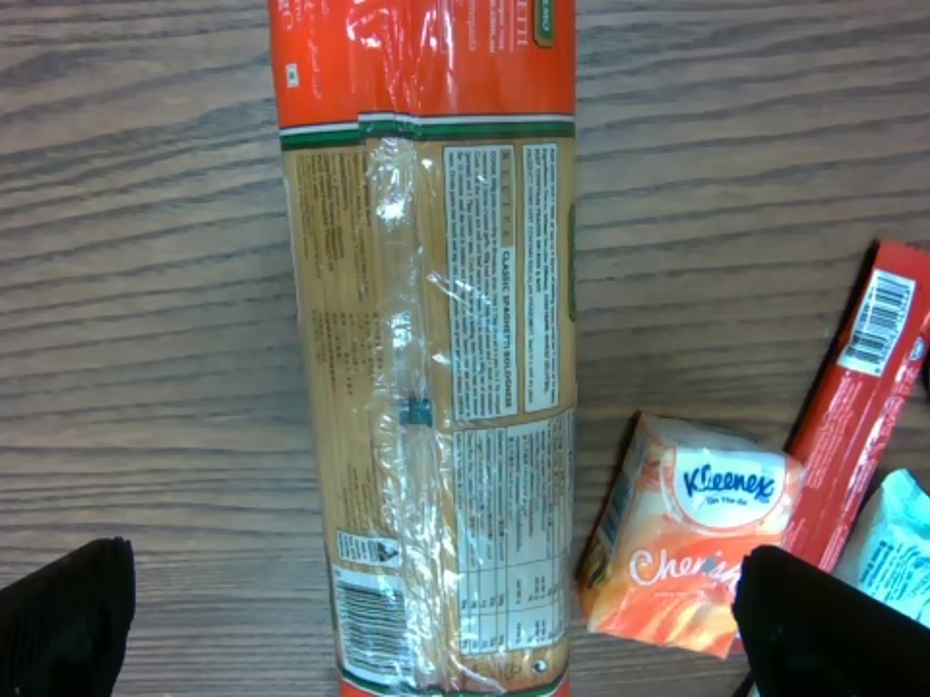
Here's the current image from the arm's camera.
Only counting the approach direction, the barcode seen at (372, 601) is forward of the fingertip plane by 7.7cm.
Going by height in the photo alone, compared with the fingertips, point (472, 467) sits higher.
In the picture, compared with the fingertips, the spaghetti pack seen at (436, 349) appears higher.
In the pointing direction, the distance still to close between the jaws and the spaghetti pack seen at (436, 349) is 8.4cm.
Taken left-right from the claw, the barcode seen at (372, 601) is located 2.2cm left.
